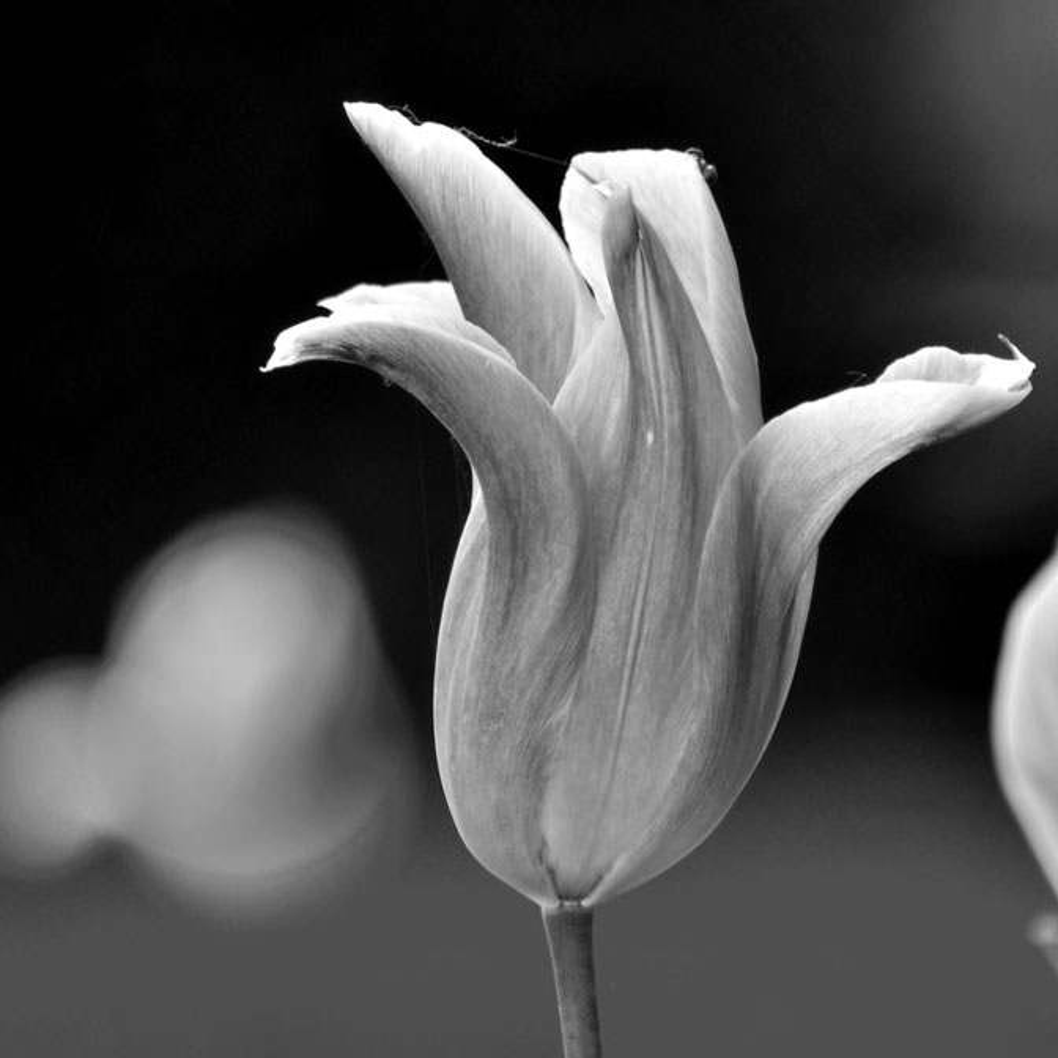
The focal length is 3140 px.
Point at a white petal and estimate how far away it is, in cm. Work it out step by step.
Position in the image: (488, 243)
Endpoints: (375, 104), (573, 356)
Apparent size = sqrt((573 - 375)**2 + (356 - 104)**2) = 320 px
Real size ~ 3.0 cm
Depth = focal length * real size / apparent size = 3140 * 3.0 / 320 = 29.4 cm
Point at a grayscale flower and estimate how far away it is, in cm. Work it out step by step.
Position in the image: (614, 501)
Endpoints: (583, 161), (646, 879)
Apparent size = sqrt((646 - 583)**2 + (879 - 161)**2) = 721 px
Real size ~ 6.5 cm
Depth = focal length * real size / apparent size = 3140 * 6.5 / 721 = 28.3 cm
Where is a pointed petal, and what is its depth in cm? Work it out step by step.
Position in the image: (639, 543)
Endpoints: (589, 890), (627, 197)
Apparent size = sqrt((627 - 589)**2 + (890 - 197)**2) = 694 px
Real size ~ 6.2 cm
Depth = focal length * real size / apparent size = 3140 * 6.2 / 694 = 28.1 cm
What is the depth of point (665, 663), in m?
0.283
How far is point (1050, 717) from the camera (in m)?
0.205
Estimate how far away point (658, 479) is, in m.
0.280
